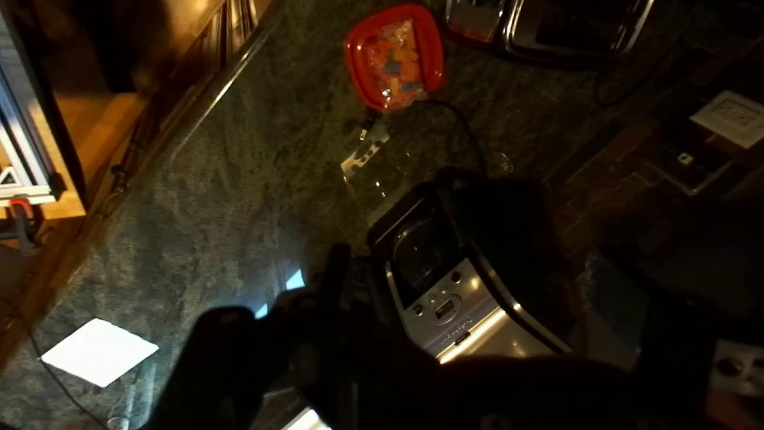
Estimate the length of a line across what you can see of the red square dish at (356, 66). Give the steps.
Actual size ≈ 16.2 cm
Opposite edges: (350, 75), (441, 39)
Apparent size = sqrt((441 - 350)^2 + (75 - 39)^2) = 98 px
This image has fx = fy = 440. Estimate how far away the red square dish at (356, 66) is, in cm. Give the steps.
Distance = focal length * actual size / apparent size = 440 * 16.2 / 98 = 72.7 cm
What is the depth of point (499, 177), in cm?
96.1
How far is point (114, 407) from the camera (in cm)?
104.6
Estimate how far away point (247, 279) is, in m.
0.934
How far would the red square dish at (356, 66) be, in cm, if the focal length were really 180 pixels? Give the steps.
Distance = focal length * actual size / apparent size = 180 * 16.2 / 98 = 29.8 cm
